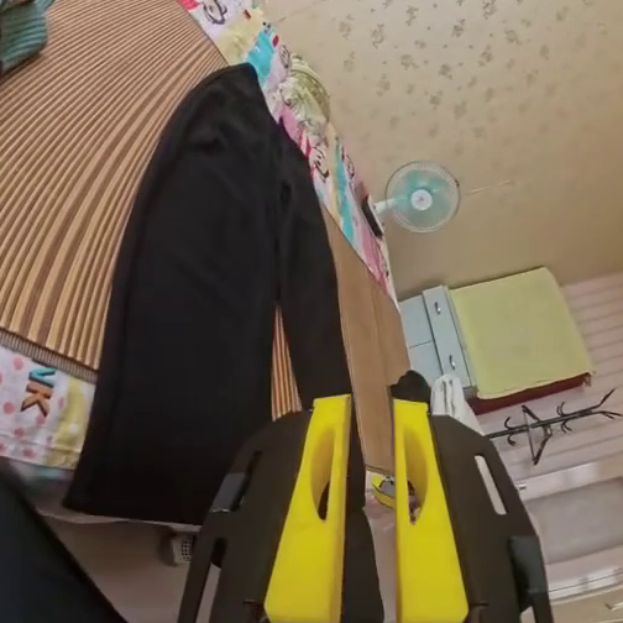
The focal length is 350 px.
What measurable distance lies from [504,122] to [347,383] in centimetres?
179.4

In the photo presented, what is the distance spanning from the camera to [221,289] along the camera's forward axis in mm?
486

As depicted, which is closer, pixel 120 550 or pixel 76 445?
pixel 76 445

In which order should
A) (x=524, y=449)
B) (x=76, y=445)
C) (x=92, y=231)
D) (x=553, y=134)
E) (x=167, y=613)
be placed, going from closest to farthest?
(x=76, y=445)
(x=92, y=231)
(x=167, y=613)
(x=553, y=134)
(x=524, y=449)

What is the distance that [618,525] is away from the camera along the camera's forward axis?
1572mm

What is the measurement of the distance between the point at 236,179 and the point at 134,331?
365 millimetres

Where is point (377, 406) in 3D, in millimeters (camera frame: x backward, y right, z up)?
(-967, 189, -270)

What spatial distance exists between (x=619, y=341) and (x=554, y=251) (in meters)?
1.025

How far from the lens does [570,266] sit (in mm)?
2545

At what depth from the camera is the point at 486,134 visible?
172.0 centimetres

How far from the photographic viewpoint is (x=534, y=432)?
2.172m

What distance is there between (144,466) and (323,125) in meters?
1.418

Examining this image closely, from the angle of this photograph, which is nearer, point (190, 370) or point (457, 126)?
point (190, 370)

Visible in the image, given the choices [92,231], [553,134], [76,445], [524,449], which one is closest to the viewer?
[76,445]

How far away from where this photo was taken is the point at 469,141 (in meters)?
1.769

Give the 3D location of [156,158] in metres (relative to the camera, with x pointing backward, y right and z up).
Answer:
(-0.448, -0.213, 0.215)

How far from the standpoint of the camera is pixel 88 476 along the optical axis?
10.08 inches

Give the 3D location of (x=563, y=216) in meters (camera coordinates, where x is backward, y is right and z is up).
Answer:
(-2.137, 1.775, 0.817)

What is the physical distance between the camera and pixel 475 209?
2.150m

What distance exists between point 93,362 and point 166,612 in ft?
3.011

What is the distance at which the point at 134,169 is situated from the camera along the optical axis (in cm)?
41.3

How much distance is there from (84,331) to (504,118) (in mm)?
2117

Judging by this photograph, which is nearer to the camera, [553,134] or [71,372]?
[71,372]
